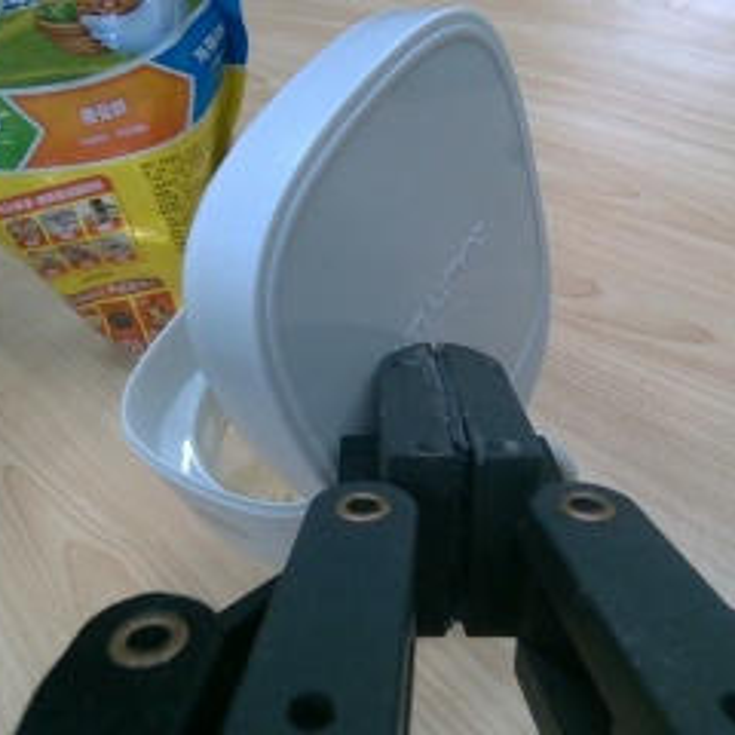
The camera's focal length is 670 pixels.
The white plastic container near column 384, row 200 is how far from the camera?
Close to 12.1 centimeters.

